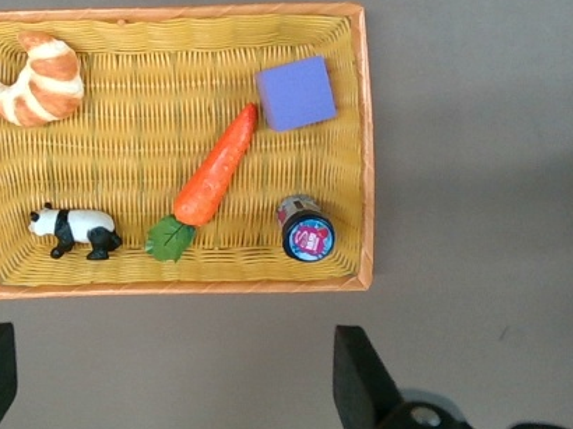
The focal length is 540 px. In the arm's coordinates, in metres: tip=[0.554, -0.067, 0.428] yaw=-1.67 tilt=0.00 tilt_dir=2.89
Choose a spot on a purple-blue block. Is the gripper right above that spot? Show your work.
Purple-blue block: pixel (295, 90)
Going straight down, the gripper lands at: (199, 179)
Gap right in the picture ≈ 0.094 m
Gap up in the picture ≈ 0.089 m
Picture right, in the arm's axes = (cos(yaw), sin(yaw)) = (cos(-1.67), sin(-1.67)) = (-0.099, -0.995)
Picture up, in the arm's axes = (-sin(yaw), cos(yaw)) = (0.995, -0.099)
Move = gap right · picture right + gap up · picture up = 0.094 · (-0.099, -0.995) + 0.089 · (0.995, -0.099) = (0.079, -0.102) m
Goal = tip + move = (0.554, -0.067) + (0.079, -0.102) = (0.633, -0.169) m
Length of the move = √(0.079² + (-0.102)²) = 0.129 m
Lined up (within 0.02 m)? 0.129 ≥ 0.02, so no
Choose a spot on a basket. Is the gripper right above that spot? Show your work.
Basket: pixel (168, 73)
Going straight down, the gripper lands at: (199, 179)
Gap right in the picture ≈ -0.031 m
Gap up in the picture ≈ 0.110 m
Picture right, in the arm's axes = (cos(yaw), sin(yaw)) = (cos(-1.67), sin(-1.67)) = (-0.099, -0.995)
Picture up, in the arm's axes = (-sin(yaw), cos(yaw)) = (0.995, -0.099)
Move = gap right · picture right + gap up · picture up = -0.031 · (-0.099, -0.995) + 0.110 · (0.995, -0.099) = (0.113, 0.020) m
Goal = tip + move = (0.554, -0.067) + (0.113, 0.020) = (0.667, -0.047) m
Length of the move = √(0.113² + 0.020²) = 0.115 m
Lined up (within 0.02 m)? 0.115 ≥ 0.02, so no
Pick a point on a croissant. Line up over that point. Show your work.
Croissant: pixel (46, 91)
Going straight down, the gripper lands at: (199, 179)
Gap right in the picture ≈ -0.148 m
Gap up in the picture ≈ 0.092 m
Picture right, in the arm's axes = (cos(yaw), sin(yaw)) = (cos(-1.67), sin(-1.67)) = (-0.099, -0.995)
Picture up, in the arm's axes = (-sin(yaw), cos(yaw)) = (0.995, -0.099)
Move = gap right · picture right + gap up · picture up = -0.148 · (-0.099, -0.995) + 0.092 · (0.995, -0.099) = (0.106, 0.138) m
Goal = tip + move = (0.554, -0.067) + (0.106, 0.138) = (0.660, 0.071) m
Length of the move = √(0.106² + 0.138²) = 0.174 m
Lined up to begin with (within 0.02 m)? 0.174 ≥ 0.02, so no
